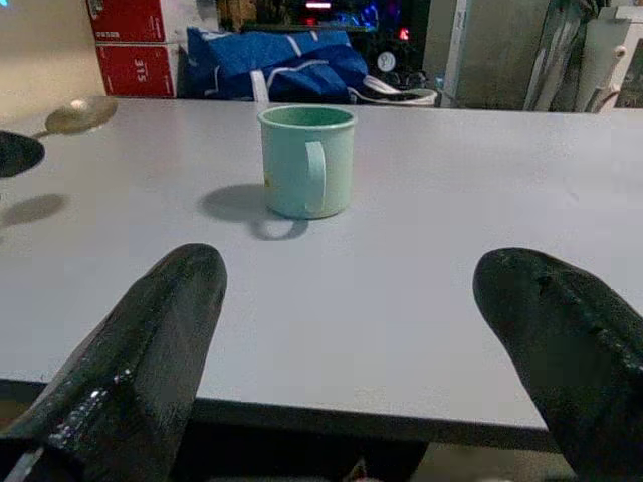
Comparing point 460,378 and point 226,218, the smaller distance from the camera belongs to point 460,378.
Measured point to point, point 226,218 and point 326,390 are 0.19 m apart.
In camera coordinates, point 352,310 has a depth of 0.24 m.
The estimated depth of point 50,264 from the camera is 0.28 m.
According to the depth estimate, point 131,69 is 0.85 m from the camera.
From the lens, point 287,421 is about 0.19 m away.
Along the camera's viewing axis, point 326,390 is 0.19 m out.
